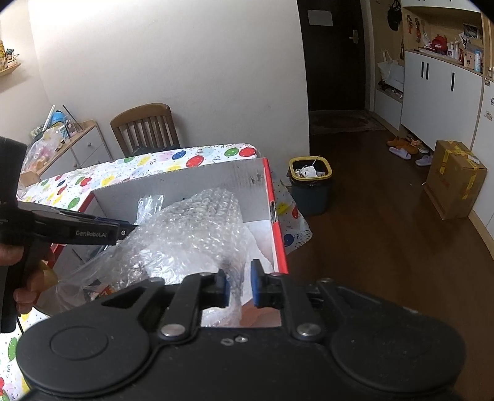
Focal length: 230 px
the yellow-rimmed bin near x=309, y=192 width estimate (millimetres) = 225
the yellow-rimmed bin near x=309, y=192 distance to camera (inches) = 48.3
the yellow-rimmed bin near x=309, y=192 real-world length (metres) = 0.350
